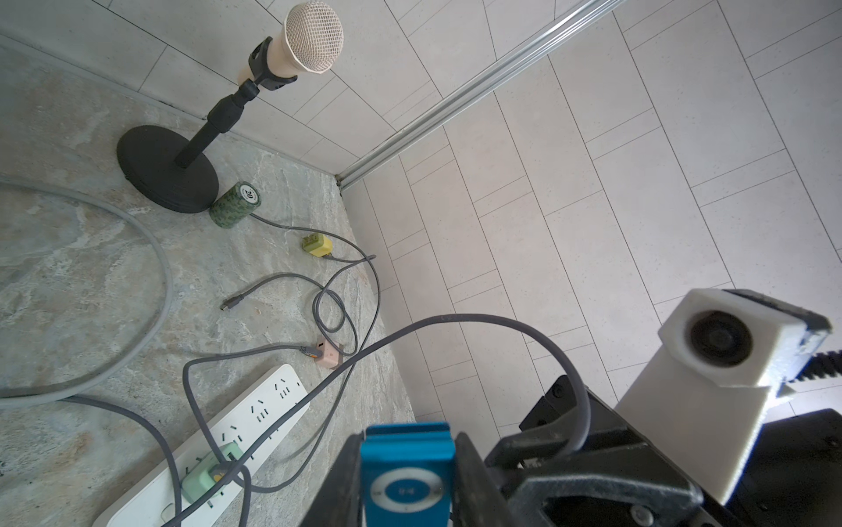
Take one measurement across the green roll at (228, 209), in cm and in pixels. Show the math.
Real size ≈ 7.4 cm
Edge pixels: (214, 222), (254, 188)
Size in the image = √((254 - 214)² + (222 - 188)²) = 52 px
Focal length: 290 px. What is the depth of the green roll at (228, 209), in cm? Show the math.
Distance from the camera = focal length × real size / size in the image = 290 × 7.4 / 52 = 41.3 cm
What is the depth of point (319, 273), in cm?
58.5
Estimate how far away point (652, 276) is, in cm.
57.0
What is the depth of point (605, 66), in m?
0.58
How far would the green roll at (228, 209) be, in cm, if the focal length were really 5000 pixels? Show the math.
Distance from the camera = focal length × real size / size in the image = 5000 × 7.4 / 52 = 711.5 cm
